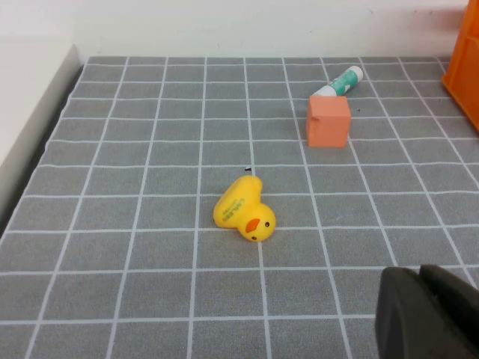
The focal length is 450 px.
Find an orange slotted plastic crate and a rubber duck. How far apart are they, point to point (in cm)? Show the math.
Orange slotted plastic crate: at (461, 78), depth ≈ 46.2 cm
Rubber duck: at (240, 209), depth ≈ 31.0 cm
Difference across the image ≈ 25.8 cm
Depth difference = 46.2 - 31.0 = 15.2 cm
Total distance = √(difference across the image² + depth difference²) = √(25.8² + 15.2²) = 29.9 cm
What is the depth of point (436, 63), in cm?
53.9
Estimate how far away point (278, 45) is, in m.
0.569
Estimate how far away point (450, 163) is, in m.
0.397
